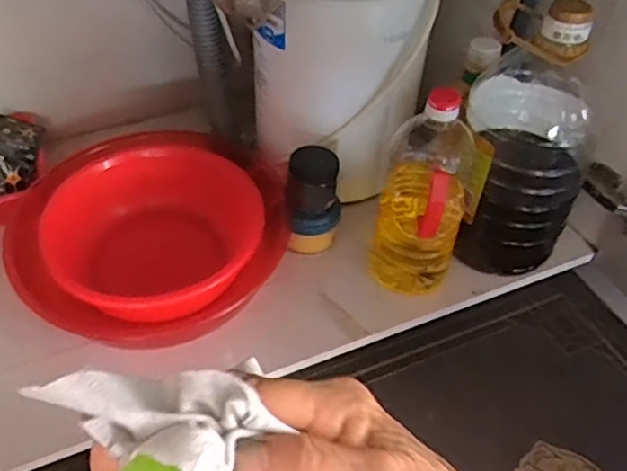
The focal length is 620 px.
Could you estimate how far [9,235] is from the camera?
2.439 ft

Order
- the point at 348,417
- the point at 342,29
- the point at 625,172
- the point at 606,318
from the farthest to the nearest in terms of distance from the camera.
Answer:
the point at 606,318, the point at 625,172, the point at 342,29, the point at 348,417

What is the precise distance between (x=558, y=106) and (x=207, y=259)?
0.499 metres

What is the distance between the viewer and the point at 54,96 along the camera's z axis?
0.978 meters

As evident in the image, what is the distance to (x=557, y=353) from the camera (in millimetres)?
891

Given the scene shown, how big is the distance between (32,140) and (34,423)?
40.6 centimetres

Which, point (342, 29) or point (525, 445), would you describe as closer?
point (342, 29)

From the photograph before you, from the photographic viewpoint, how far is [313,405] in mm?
247

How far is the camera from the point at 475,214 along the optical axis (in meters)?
0.801

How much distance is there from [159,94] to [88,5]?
17.1cm

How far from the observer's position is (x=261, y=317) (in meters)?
0.824

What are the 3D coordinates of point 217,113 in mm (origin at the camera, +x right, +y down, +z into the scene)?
(-147, -187, 942)

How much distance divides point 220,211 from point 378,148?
233 mm

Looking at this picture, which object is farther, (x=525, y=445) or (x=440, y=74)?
(x=440, y=74)

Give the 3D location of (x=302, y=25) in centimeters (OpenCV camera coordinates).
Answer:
(-1.4, -25.4, 74.7)

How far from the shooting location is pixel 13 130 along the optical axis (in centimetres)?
89.3

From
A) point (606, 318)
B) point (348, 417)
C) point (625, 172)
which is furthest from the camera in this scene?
point (606, 318)

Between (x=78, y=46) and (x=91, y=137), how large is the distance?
0.155m

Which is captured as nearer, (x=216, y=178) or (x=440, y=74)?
(x=216, y=178)

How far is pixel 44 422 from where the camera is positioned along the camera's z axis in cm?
74.7

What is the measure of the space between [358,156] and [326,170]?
0.281 feet

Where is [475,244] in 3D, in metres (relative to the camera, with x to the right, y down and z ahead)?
(0.210, 0.010, 0.834)

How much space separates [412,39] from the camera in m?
0.765
